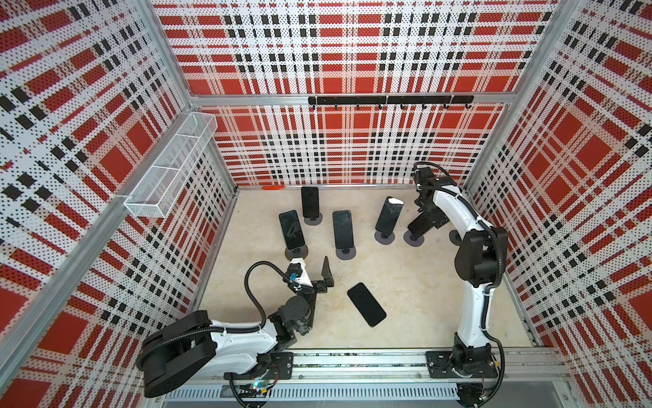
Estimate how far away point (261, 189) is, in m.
1.257
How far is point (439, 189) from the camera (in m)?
0.687
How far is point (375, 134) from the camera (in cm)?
106.6
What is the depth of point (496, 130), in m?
1.003
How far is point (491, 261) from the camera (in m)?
0.570
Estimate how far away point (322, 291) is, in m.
0.718
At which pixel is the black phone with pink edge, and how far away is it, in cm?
(391, 211), 97.0 cm
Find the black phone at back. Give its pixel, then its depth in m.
(310, 196), 1.011 m
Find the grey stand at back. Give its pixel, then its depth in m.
(312, 221), 1.105 m
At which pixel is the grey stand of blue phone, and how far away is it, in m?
(410, 240), 1.034 m
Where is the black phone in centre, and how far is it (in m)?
(343, 232), 0.938 m
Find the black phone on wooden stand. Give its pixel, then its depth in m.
(290, 223), 0.918 m
